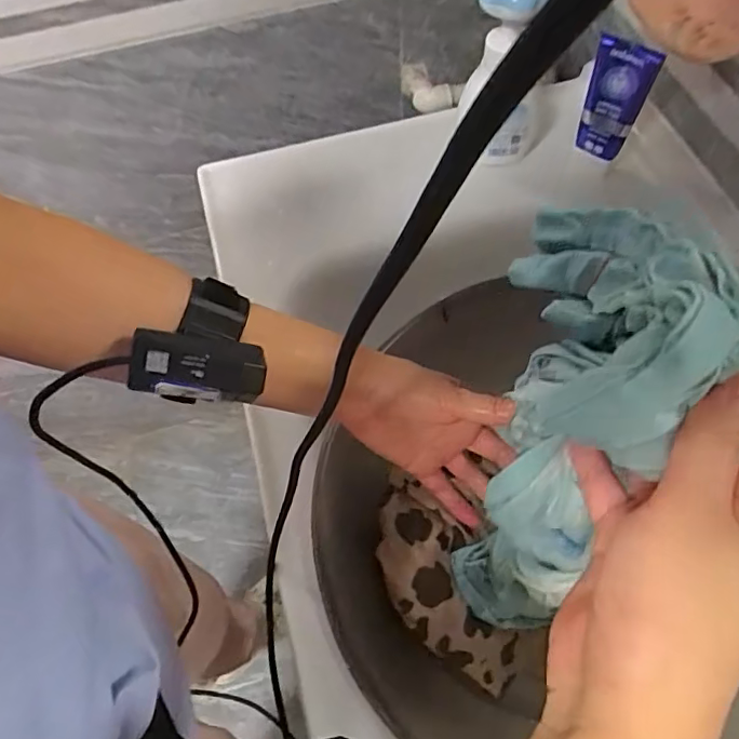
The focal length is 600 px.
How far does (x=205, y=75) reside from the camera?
2.543ft

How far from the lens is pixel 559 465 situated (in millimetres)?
297

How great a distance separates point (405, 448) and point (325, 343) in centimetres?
9.6

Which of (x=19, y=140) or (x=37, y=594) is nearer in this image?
(x=37, y=594)

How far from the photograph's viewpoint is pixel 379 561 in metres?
0.494

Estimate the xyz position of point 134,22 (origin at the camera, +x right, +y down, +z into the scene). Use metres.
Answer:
(-0.280, -0.414, 0.716)

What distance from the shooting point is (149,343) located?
1.016 ft

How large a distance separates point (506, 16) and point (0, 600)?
1.963 ft

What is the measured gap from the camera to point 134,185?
0.902 metres

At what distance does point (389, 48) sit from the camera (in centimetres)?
83.3

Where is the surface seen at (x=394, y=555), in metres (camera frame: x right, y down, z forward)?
(0.021, 0.153, 0.492)

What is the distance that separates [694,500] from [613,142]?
545mm

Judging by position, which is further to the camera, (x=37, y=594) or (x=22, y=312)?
(x=22, y=312)

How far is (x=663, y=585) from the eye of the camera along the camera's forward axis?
0.557 ft

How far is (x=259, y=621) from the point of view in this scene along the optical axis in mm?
1126

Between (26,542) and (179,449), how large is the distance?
4.106ft

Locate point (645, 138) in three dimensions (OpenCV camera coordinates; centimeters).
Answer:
(30.9, -25.8, 67.2)

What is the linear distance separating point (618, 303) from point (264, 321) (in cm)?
20.8

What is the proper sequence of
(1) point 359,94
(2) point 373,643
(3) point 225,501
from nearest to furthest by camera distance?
(2) point 373,643
(1) point 359,94
(3) point 225,501

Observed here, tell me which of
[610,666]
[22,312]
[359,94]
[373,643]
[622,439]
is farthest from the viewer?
[359,94]

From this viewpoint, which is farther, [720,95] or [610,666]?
[720,95]

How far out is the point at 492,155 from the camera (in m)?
0.679
